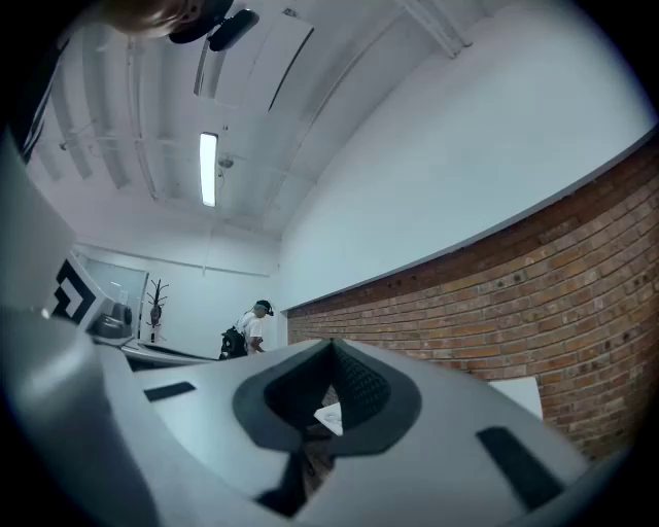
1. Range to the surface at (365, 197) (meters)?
1.225 meters.
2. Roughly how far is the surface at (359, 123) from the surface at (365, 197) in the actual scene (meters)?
1.120 meters.
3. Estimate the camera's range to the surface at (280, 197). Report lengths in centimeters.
252.6 centimeters.
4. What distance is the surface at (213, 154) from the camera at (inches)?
52.7 inches.
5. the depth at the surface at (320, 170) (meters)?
2.077 meters.
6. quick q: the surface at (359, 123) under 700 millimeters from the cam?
No.
